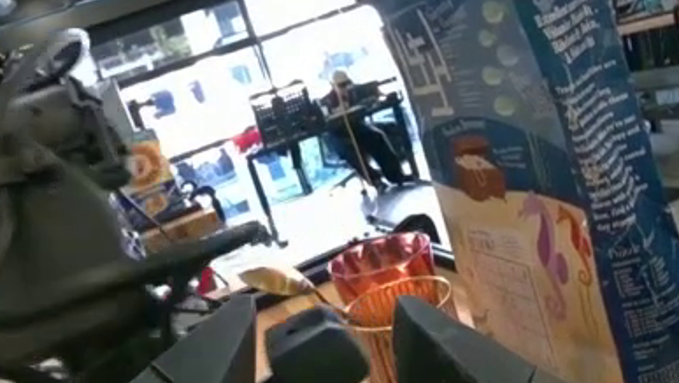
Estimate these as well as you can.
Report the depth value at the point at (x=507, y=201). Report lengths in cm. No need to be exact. about 33 cm
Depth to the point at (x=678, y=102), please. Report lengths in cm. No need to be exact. about 409 cm
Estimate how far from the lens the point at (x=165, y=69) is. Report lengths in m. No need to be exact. about 4.05 m
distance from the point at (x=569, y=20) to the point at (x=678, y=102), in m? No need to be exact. about 4.43 m
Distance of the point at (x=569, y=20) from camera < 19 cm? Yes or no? no
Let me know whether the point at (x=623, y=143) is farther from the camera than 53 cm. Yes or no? no
